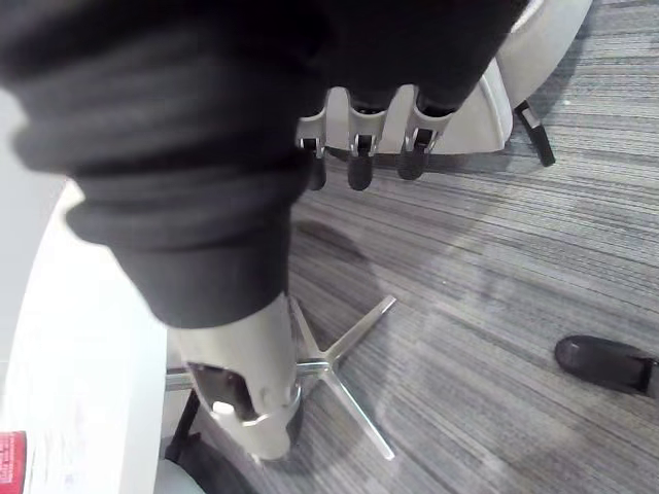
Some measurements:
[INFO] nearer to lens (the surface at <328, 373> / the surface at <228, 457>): The surface at <328, 373>.
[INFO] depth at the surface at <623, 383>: 16.7 inches.
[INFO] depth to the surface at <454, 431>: 22.0 inches.
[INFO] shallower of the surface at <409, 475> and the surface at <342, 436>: The surface at <409, 475>.
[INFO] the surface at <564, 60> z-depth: 23.3 inches.
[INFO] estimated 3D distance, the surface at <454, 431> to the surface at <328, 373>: 10.6 inches.
